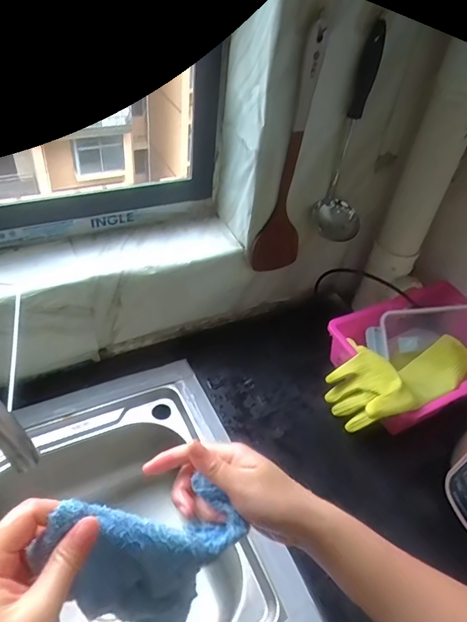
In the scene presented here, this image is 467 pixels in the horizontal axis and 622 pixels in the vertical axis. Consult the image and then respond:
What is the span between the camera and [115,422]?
2.319 feet

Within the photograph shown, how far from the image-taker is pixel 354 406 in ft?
2.279

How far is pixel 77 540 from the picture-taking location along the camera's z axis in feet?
0.918

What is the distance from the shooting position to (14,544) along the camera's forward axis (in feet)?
0.870

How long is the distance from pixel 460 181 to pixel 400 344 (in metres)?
0.368

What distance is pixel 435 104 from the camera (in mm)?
636

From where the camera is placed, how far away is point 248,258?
29.70 inches

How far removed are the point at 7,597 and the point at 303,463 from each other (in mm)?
485

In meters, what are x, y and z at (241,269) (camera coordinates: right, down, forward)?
(0.013, -0.070, 0.763)

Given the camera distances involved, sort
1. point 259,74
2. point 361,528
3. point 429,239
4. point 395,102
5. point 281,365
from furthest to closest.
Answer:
point 429,239 → point 281,365 → point 395,102 → point 259,74 → point 361,528

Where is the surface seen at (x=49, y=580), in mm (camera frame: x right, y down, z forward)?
(-106, 155, 262)

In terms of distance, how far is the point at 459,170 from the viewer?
850 millimetres

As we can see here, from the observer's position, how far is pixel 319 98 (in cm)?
64.0

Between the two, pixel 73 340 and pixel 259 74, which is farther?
pixel 73 340

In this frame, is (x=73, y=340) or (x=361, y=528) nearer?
(x=361, y=528)

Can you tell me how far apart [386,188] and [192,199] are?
32.5 centimetres

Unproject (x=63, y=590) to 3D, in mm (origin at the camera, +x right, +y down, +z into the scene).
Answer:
(-99, 163, 264)

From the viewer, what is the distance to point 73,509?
0.287 metres

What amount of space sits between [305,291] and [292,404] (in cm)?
22.2

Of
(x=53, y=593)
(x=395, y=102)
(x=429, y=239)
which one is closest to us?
(x=53, y=593)

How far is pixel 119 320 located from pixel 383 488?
47.1 centimetres

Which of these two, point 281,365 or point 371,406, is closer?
point 371,406

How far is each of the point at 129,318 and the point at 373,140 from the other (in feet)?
1.533
